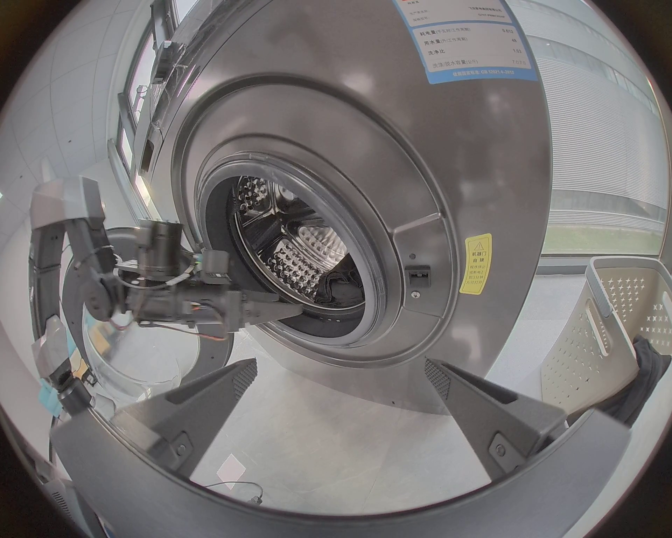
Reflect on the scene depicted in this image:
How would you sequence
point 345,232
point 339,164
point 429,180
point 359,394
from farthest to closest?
point 359,394, point 345,232, point 339,164, point 429,180

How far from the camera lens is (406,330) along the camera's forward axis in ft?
0.677

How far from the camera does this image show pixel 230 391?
68 millimetres

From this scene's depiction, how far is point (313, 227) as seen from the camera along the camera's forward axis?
1.848 feet

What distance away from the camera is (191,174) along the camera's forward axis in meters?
0.200

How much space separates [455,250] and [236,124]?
22.1 centimetres

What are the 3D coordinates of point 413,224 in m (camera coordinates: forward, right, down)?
(0.129, 0.058, -0.033)

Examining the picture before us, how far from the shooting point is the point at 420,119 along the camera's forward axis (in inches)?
3.14

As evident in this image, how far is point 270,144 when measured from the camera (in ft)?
0.447

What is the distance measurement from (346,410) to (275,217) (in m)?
0.644

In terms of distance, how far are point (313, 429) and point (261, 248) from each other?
567 mm

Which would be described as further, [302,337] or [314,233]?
[314,233]

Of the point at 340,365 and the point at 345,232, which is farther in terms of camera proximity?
the point at 340,365

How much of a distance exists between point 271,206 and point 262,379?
2.168 feet

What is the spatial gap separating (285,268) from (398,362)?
0.438 m

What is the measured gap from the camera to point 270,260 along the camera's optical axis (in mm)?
554

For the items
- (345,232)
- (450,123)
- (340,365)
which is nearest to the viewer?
(450,123)

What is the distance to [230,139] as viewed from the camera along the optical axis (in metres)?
0.145

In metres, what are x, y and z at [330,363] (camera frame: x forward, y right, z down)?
(0.362, -0.013, 0.204)

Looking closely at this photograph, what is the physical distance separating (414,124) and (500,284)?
0.433 ft

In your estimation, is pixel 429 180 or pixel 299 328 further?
pixel 299 328

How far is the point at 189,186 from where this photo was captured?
0.218 meters

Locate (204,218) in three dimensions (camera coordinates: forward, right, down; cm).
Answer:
(24.1, -20.6, -7.9)
